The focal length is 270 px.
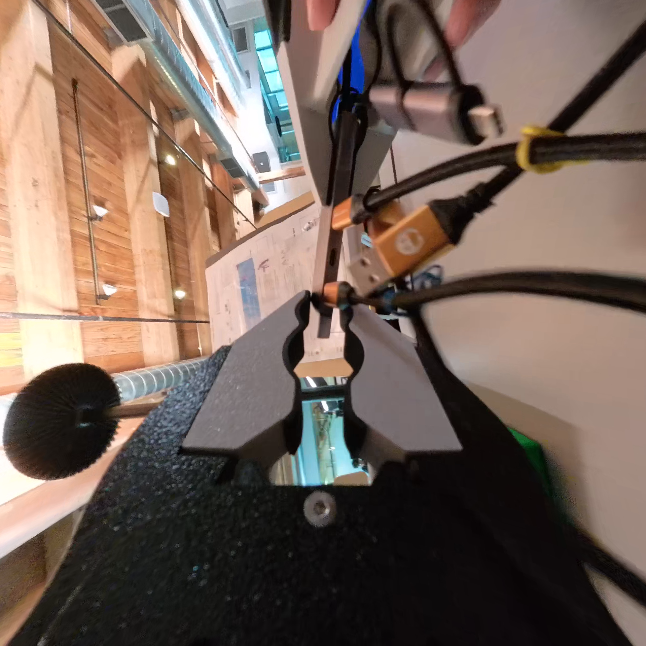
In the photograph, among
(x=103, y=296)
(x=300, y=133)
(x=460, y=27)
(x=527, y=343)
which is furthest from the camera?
(x=103, y=296)

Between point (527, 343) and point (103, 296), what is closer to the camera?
point (527, 343)

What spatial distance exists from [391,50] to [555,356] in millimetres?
168

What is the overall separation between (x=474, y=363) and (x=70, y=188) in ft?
12.799

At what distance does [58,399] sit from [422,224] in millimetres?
1316

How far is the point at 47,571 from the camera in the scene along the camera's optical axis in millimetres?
2117

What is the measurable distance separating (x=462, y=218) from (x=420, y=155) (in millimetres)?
333

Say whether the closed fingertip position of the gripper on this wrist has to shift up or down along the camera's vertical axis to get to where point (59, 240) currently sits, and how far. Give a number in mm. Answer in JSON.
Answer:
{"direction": "up", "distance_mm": 655}

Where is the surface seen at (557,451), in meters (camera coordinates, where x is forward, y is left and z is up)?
(0.161, -0.139, -0.076)

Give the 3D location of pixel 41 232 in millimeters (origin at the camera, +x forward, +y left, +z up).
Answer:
(2167, 2250, 720)

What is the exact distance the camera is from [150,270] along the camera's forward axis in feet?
11.164

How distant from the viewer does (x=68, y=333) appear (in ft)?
7.051

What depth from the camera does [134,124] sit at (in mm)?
3458

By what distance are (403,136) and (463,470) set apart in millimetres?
473

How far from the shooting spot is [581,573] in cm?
4.6

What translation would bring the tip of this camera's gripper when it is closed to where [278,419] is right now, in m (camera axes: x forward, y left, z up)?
(-0.082, 0.012, -0.039)

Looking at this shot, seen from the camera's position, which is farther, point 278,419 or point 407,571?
point 278,419

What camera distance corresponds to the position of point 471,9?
0.281 ft

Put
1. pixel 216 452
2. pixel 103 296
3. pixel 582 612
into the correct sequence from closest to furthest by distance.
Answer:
pixel 582 612, pixel 216 452, pixel 103 296

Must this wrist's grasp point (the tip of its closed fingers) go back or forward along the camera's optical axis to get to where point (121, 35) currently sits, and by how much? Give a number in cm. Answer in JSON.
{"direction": "forward", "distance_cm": 276.7}

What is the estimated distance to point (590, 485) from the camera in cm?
13.9

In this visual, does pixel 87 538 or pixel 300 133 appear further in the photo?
pixel 300 133

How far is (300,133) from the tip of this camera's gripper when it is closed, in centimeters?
7.8

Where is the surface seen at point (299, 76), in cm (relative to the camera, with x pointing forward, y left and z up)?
(11.2, 1.0, 10.2)

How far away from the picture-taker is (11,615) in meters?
1.897

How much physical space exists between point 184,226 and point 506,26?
5313 millimetres

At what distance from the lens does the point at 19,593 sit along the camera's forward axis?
1.961 m
